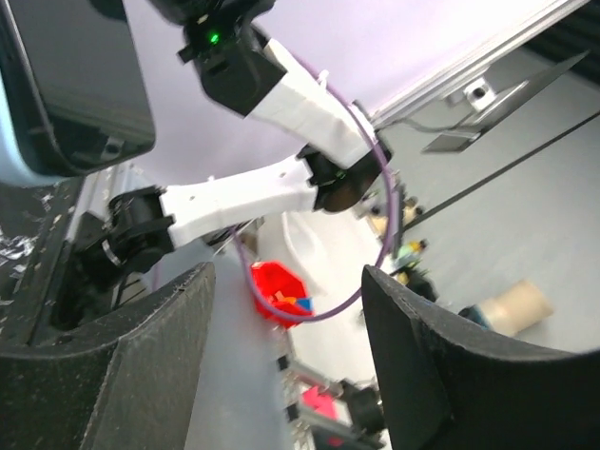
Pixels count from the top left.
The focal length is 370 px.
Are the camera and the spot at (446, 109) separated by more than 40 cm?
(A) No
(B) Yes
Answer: (B)
